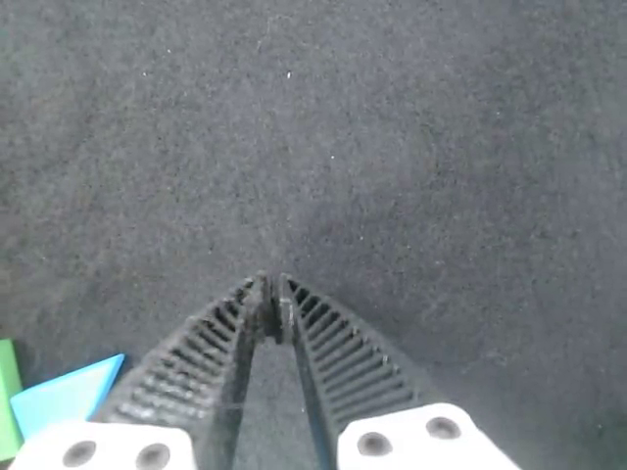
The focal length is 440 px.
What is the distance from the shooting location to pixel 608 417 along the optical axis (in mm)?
142

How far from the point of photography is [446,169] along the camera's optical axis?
147mm

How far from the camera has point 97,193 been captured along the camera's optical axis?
14.9 centimetres

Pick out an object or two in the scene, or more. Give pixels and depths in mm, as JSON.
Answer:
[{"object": "blue triangle", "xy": [65, 396], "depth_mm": 135}, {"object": "table", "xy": [411, 148], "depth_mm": 147}]

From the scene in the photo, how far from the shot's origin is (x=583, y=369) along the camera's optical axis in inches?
5.63

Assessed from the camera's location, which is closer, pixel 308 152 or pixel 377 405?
pixel 377 405

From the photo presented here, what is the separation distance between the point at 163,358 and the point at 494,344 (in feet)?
0.34

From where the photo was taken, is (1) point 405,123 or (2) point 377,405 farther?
(1) point 405,123

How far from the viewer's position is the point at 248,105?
0.15 metres

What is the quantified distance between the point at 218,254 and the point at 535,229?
0.343 ft

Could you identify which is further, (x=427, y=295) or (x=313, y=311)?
(x=427, y=295)

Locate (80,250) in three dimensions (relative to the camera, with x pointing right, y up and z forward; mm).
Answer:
(-81, -5, 148)

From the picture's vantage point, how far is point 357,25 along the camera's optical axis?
15.0 centimetres

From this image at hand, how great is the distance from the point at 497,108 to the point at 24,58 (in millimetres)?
162

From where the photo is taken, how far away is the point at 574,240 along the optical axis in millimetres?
145

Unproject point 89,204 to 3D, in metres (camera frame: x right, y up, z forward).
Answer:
(-0.078, 0.010, 0.148)

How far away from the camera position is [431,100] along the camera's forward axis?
14.8 cm
